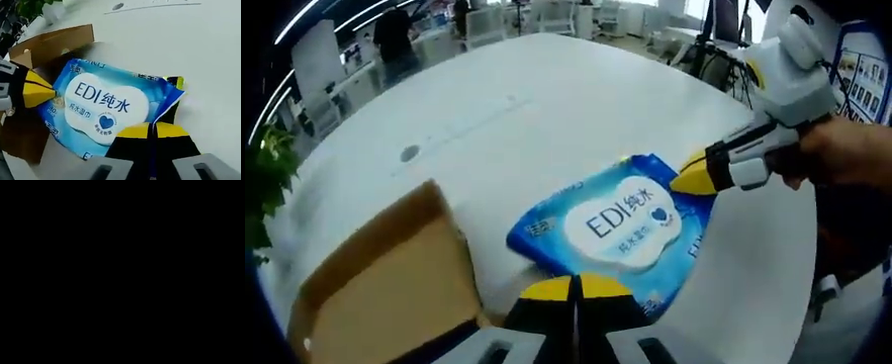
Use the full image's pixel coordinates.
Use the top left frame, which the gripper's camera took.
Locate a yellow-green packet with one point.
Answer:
(176, 82)

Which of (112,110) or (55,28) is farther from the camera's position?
(55,28)

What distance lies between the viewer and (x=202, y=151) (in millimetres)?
115

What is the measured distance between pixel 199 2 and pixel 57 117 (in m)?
0.357

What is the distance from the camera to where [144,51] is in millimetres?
223

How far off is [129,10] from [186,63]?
25.1 centimetres

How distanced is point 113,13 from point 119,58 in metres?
0.205

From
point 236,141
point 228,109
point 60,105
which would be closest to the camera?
point 236,141

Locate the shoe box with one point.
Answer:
[40, 53]

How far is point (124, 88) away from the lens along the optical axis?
154 mm

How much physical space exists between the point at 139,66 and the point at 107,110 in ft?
0.318

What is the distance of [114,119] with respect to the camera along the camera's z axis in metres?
0.141

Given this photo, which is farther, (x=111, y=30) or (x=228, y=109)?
(x=111, y=30)

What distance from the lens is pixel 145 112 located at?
13.4 cm

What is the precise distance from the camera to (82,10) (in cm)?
52.8

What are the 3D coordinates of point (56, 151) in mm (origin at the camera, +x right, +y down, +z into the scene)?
(-114, 110, 202)

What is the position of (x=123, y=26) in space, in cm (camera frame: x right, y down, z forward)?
(0.4, -14.7, 29.4)

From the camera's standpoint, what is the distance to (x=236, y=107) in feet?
0.377

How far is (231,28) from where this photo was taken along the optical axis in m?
0.160

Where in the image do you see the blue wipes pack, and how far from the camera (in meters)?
[107,106], 0.151 meters
